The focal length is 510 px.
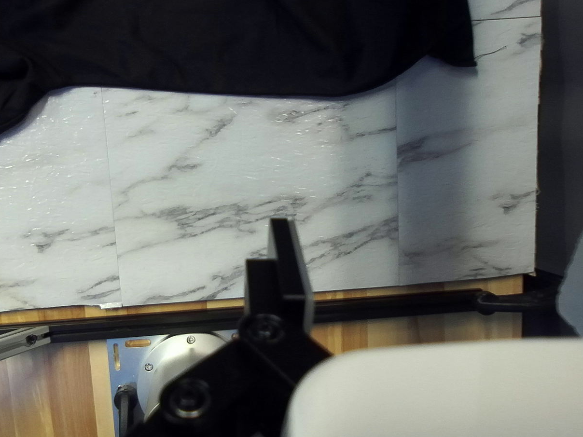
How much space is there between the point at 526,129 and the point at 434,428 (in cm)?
58.6

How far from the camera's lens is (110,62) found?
497 millimetres

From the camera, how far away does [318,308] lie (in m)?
0.577

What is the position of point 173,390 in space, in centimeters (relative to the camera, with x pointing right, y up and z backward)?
(-2.1, -3.1, -8.9)

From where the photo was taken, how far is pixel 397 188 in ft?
1.885

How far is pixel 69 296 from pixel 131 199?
12.6 cm

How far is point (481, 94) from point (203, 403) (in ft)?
1.821

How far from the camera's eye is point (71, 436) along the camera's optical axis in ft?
1.825

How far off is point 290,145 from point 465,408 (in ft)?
1.597

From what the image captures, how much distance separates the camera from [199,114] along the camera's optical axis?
522 mm

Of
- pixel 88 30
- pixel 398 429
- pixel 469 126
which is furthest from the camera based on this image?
pixel 469 126

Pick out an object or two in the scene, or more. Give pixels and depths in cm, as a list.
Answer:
- shirt (205,25): 51.1 cm

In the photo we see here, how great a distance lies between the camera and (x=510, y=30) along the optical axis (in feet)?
1.864

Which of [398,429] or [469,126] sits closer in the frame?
[398,429]

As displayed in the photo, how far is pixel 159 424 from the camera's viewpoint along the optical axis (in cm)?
8.7

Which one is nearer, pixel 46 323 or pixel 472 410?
pixel 472 410

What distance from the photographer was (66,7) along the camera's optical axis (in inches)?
18.92

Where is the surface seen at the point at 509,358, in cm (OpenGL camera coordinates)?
(3.1, -2.0, -7.8)
